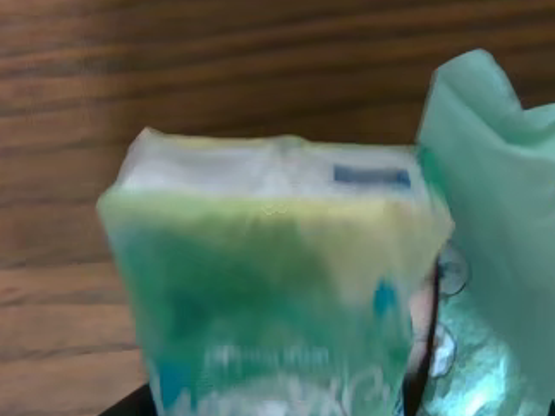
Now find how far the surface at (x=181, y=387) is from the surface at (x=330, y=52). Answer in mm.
Roughly 70mm.

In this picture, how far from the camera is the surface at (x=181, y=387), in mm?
Roughly 85mm.

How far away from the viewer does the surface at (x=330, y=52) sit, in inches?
Roughly 4.5in.

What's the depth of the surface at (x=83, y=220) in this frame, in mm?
Roughly 124mm.

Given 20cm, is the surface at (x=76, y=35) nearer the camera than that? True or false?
True.

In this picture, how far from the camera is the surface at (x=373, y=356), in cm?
Roughly 8.3cm.

